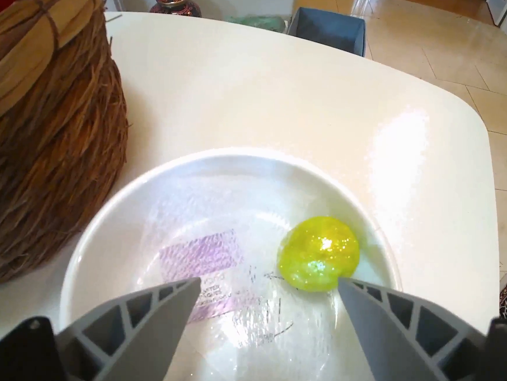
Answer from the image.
Query: what's the real distance the white bowl at (95, 241) to the egg at (319, 258)
Result: ~0.099 m
Query: Report the depth value at the white bowl.
Result: ~0.119 m
Query: The egg less wide than 0.016 m? True or false?
Result: false
Query: The egg — depth?
Result: ~0.125 m
